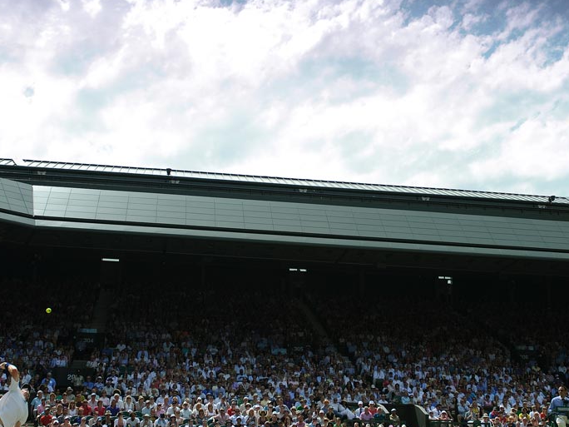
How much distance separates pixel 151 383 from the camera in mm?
28463

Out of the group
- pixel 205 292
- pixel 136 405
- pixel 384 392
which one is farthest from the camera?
pixel 205 292

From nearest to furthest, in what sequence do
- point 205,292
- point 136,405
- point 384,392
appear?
point 136,405
point 384,392
point 205,292

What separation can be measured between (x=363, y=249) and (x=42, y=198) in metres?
14.1

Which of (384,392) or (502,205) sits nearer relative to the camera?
(384,392)

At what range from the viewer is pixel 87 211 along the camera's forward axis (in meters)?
32.4

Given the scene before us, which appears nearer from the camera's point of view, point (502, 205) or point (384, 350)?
point (384, 350)

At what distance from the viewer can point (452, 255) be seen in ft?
118

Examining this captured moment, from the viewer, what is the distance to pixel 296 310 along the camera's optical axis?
37.7m

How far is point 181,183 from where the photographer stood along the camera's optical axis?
4055cm

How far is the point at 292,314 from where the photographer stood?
37.2 meters

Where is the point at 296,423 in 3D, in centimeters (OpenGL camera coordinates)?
(41, -705, -2575)

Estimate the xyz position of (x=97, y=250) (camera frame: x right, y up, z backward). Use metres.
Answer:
(-9.06, -1.83, -37.50)

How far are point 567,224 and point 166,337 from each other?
19673 mm

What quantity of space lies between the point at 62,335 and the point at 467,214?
64.1 feet

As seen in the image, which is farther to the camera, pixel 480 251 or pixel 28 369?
pixel 480 251

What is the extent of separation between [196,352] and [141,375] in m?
3.51

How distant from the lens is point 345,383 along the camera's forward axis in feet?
102

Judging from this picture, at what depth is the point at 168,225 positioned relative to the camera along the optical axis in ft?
108

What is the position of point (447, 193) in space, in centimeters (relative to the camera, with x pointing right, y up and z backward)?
(926, 113, -4366)

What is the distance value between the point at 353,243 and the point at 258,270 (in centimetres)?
753

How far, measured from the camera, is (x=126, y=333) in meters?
32.9

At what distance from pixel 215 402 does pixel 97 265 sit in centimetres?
1359
